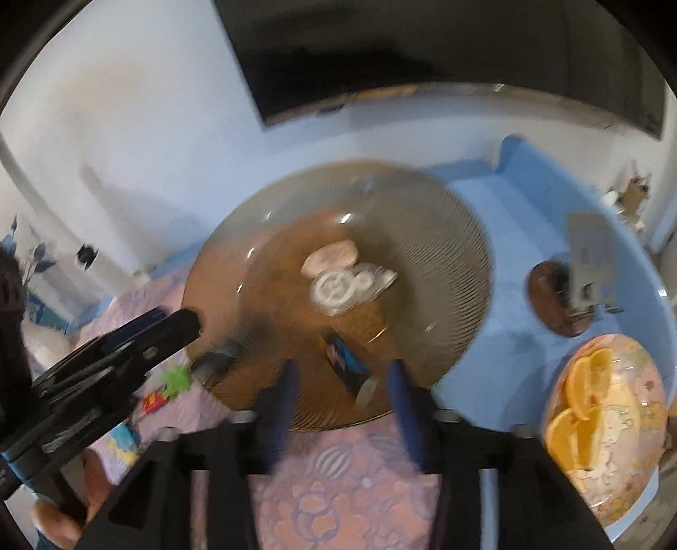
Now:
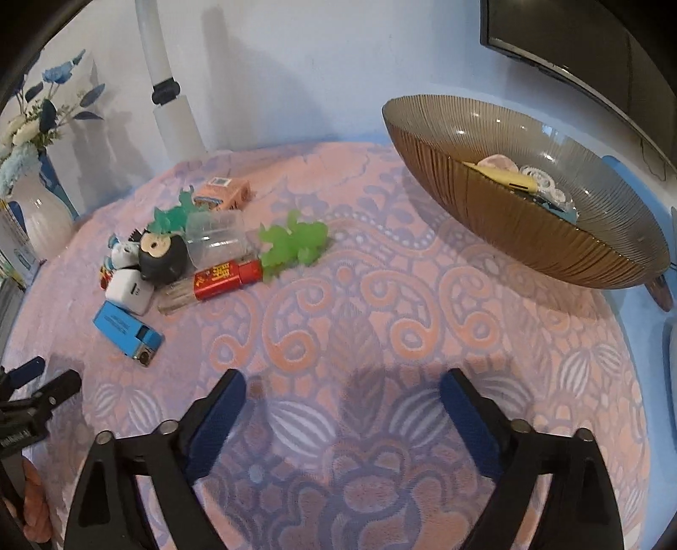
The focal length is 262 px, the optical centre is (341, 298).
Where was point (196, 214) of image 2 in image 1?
hidden
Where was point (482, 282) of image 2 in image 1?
hidden
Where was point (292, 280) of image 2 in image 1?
[183, 399]
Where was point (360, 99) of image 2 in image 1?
[220, 197]
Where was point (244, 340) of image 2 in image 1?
hidden
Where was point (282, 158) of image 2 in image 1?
[174, 287]
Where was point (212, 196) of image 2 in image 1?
hidden
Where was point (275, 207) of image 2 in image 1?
hidden
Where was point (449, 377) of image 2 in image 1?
on the gripper
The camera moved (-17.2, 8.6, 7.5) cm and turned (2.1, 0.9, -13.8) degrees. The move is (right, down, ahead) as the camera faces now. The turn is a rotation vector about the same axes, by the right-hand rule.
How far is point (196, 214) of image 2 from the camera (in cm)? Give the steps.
Match in image 1: hidden, so can't triangulate
Estimated depth: about 15.1 cm
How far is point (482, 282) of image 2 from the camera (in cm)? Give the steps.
Match in image 1: hidden, so can't triangulate
Estimated depth: about 14.2 cm
